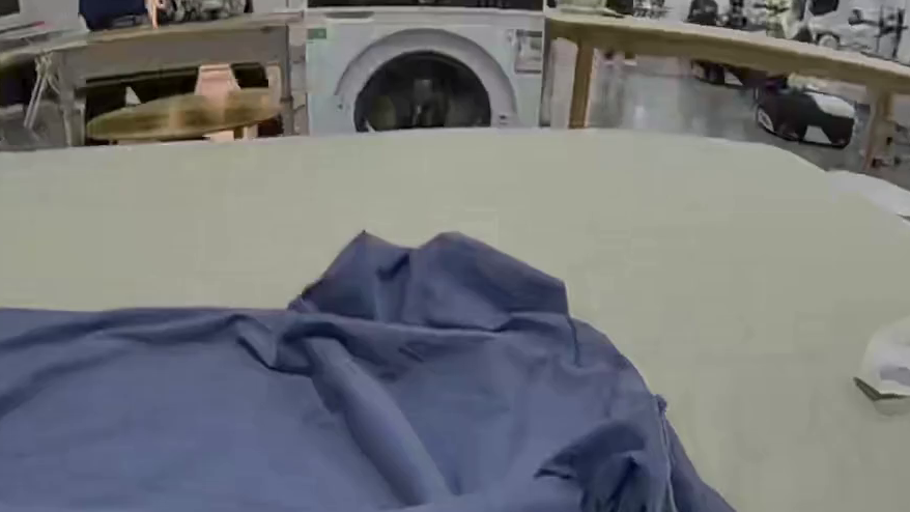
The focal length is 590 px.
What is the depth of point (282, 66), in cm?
145.4
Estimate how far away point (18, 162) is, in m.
0.825
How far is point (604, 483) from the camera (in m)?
0.250
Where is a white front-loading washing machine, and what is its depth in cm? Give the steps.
Location: (396, 48)
Endpoints: (304, 54), (544, 46)
Size in pixels = sqrt((544 - 304)^2 + (54 - 46)^2) = 240 px
Physical size ≈ 58.3 cm
Distance = focal length * physical size / size in pixels = 590 * 58.3 / 240 = 143.3 cm
